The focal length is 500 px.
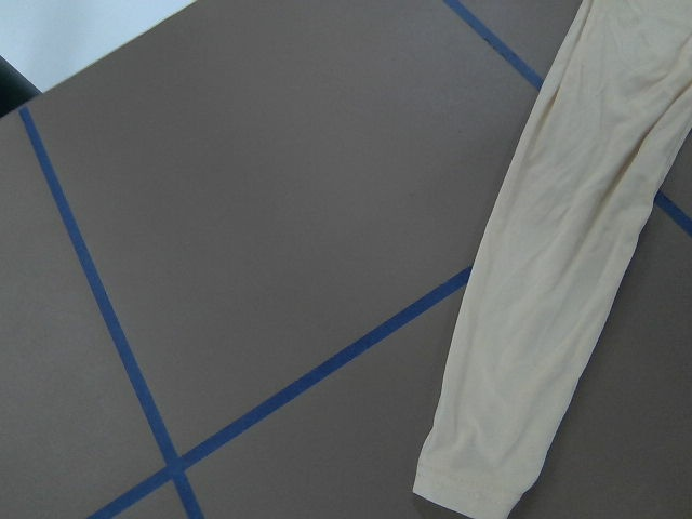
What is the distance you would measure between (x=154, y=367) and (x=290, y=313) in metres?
0.114

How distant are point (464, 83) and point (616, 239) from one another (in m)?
0.181

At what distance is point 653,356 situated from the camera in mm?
336

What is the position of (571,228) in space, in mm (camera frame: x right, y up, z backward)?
(166, 25, -371)

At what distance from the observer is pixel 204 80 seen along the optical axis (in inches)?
18.98

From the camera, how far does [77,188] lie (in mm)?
462

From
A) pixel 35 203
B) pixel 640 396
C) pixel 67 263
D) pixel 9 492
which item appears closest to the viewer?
pixel 640 396

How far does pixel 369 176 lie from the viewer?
16.44 inches

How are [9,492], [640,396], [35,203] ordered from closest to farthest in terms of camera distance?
[640,396] < [9,492] < [35,203]

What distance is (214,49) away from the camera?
1.621 ft

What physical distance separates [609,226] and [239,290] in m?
0.283

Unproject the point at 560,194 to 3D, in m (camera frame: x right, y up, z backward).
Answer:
(0.163, 0.052, -0.384)

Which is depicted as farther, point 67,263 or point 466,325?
point 67,263

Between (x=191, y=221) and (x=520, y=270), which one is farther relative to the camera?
(x=191, y=221)

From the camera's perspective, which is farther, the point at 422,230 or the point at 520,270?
the point at 422,230

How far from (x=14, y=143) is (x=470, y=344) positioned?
472 mm

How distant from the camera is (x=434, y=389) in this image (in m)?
0.353

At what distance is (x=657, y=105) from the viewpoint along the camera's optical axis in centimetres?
39.4

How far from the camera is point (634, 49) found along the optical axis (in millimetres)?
415

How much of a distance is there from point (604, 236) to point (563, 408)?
0.127m

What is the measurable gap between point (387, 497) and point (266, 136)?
12.12 inches

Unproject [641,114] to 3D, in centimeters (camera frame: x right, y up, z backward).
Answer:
(23.2, 11.7, -39.4)

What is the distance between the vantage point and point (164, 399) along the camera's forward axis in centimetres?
38.1
